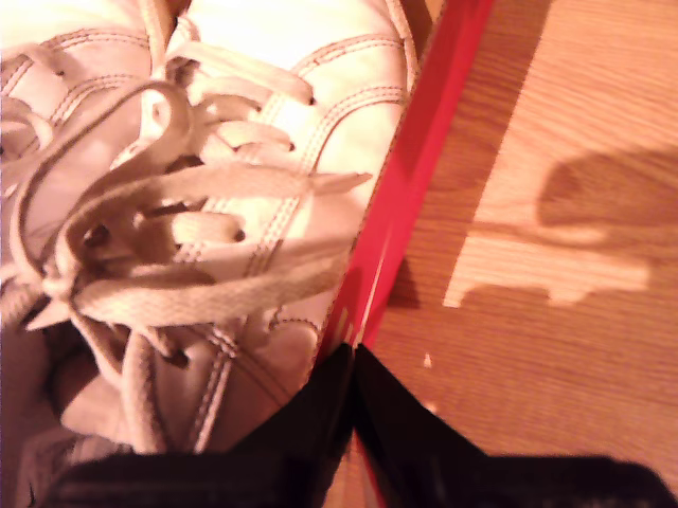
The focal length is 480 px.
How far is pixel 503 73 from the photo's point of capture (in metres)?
0.19

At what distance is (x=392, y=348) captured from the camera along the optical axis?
7.45 inches

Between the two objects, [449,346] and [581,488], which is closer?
[581,488]

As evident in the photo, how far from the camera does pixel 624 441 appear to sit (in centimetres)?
17.0

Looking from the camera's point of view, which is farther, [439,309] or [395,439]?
[439,309]

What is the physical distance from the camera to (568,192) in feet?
0.60

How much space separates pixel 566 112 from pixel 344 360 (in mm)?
138

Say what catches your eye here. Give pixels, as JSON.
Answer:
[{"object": "shoe", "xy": [212, 201]}]

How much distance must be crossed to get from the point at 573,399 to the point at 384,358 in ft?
0.23

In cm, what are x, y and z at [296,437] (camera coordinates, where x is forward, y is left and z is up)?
(8.3, 0.9, -3.2)

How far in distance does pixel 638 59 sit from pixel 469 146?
0.07 m

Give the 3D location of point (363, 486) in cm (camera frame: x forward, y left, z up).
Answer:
(18.4, -0.7, -8.8)

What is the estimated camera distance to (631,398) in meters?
0.17

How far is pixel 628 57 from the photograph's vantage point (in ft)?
0.61

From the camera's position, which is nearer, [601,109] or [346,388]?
[346,388]

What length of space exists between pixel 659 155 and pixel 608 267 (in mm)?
46

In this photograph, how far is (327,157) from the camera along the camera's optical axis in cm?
15.5

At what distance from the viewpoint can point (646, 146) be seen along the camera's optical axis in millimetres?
181
